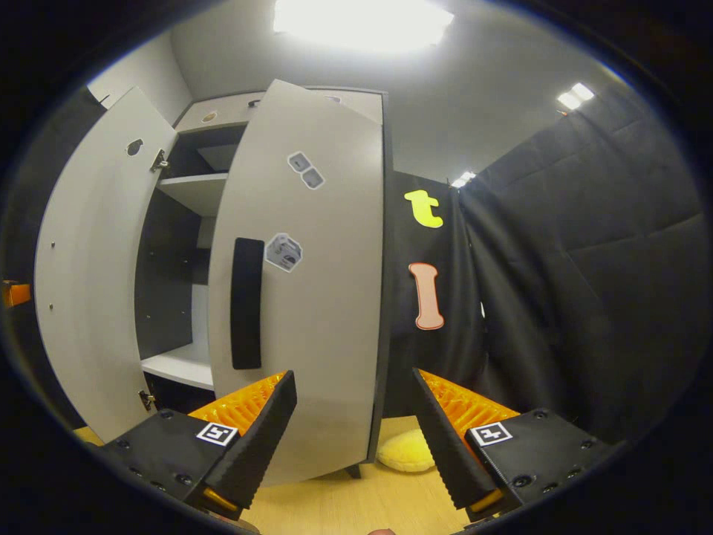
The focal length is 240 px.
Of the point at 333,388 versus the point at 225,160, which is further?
the point at 225,160

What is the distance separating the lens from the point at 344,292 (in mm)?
340

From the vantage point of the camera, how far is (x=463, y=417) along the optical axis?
0.08m

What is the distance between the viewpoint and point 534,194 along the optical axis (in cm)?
68.7

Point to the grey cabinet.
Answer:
(282,103)

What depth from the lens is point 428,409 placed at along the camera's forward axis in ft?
0.32

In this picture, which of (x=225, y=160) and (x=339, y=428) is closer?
(x=339, y=428)

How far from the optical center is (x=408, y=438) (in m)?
0.48

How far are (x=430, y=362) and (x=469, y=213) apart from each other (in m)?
0.84

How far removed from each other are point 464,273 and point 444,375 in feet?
1.75

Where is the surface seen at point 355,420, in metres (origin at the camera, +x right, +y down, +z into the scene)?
(-0.001, 0.293, 0.322)

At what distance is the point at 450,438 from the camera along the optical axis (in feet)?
0.21

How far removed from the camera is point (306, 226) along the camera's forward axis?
326 millimetres

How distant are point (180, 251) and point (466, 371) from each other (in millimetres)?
1187

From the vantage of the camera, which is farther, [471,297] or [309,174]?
[471,297]

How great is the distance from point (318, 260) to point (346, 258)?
0.04m

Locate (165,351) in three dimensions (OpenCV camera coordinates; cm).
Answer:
(-48.5, 23.7, 42.1)

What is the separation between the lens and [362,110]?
16.92 inches
